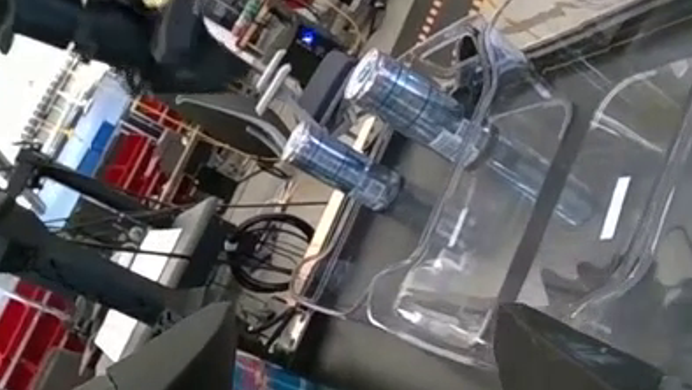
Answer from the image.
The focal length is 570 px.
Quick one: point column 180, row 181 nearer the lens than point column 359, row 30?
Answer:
no
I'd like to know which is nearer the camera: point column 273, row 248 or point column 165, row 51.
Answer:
point column 165, row 51
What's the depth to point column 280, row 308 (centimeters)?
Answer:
roughly 78.1 cm
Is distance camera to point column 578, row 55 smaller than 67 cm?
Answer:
yes
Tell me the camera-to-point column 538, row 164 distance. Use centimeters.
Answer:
roughly 47.5 cm
